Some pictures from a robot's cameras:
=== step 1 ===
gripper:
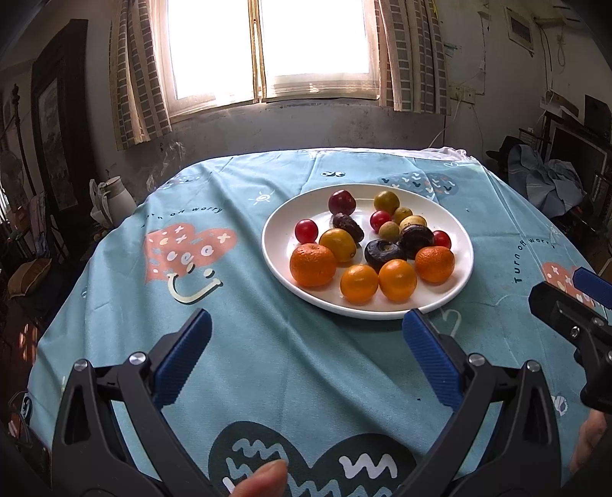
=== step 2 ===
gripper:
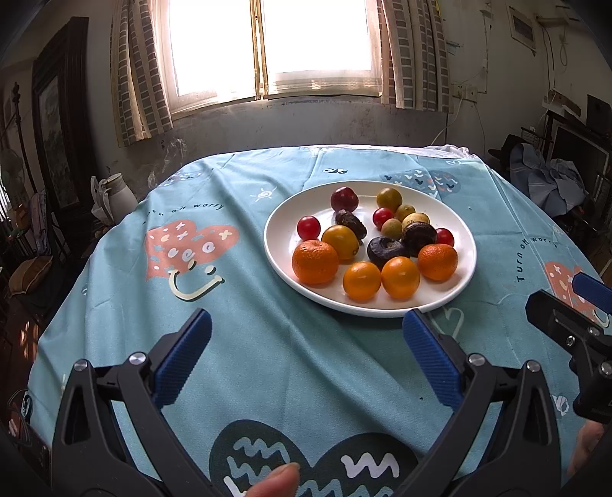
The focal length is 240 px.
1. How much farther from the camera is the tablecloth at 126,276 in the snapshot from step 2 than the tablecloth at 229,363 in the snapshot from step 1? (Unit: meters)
0.072
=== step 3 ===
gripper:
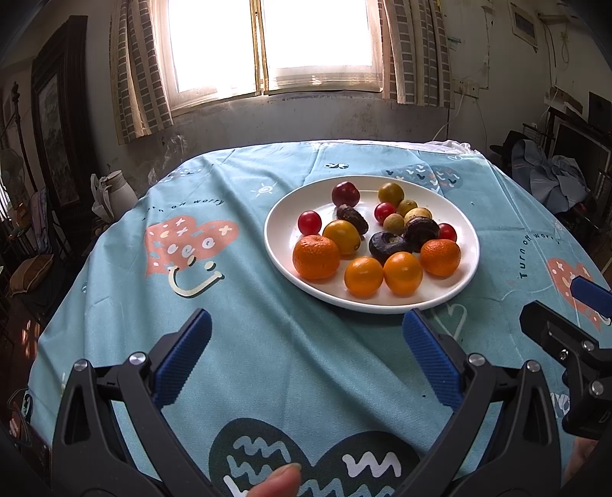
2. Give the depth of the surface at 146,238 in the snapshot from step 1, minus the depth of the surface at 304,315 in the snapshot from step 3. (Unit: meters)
0.092
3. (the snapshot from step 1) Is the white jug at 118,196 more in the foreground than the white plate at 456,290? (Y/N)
N
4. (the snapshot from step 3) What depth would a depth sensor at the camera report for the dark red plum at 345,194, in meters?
0.314
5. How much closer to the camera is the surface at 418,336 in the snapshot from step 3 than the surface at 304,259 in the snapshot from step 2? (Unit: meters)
0.128
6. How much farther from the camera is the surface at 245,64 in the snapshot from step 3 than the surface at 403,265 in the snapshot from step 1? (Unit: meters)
0.590
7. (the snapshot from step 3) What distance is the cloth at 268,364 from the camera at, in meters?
0.172
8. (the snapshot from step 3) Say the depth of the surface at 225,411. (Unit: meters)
0.138
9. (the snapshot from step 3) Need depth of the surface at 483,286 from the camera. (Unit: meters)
0.204
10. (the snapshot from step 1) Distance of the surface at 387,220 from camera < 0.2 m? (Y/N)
N
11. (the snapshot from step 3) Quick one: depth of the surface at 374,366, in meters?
0.162
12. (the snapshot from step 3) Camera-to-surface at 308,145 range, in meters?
0.593
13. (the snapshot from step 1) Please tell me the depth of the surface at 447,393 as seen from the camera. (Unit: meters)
0.061
